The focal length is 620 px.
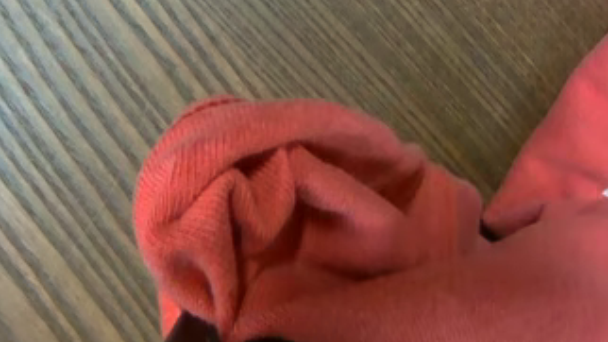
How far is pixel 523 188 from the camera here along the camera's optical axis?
0.184 m

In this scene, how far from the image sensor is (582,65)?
18.7 centimetres

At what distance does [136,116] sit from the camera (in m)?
0.189

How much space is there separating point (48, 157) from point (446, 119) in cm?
12.7

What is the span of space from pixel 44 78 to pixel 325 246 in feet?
0.380

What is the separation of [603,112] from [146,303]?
0.150 metres

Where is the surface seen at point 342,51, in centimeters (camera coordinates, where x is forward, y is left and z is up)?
(19.0, -1.2, 3.7)

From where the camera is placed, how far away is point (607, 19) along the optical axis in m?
0.194

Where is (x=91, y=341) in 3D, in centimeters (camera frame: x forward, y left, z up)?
(20.3, 7.1, -5.6)

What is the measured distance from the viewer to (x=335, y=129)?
0.399ft

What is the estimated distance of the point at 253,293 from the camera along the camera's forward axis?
0.346 ft

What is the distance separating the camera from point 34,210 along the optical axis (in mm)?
193

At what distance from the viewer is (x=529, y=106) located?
19.8cm

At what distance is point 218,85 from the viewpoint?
0.620 ft

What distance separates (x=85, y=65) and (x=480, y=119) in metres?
0.125

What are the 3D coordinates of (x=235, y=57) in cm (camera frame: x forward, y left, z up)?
(18.8, 2.2, 3.5)

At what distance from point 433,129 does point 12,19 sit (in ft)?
0.448

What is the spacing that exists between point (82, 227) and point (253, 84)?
7.3 centimetres
